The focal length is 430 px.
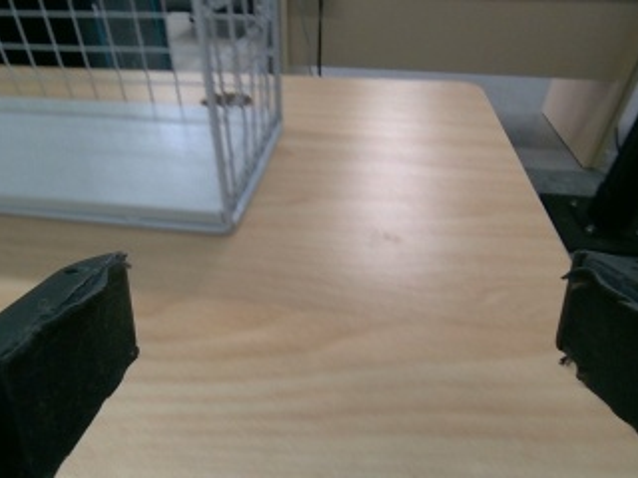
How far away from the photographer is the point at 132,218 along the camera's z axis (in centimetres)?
27.7

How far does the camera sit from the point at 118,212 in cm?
27.9

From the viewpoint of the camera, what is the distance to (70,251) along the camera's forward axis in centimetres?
25.5

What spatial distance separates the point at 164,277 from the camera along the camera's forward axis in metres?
0.232

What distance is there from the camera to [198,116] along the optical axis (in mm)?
403

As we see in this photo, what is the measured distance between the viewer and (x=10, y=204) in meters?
0.291
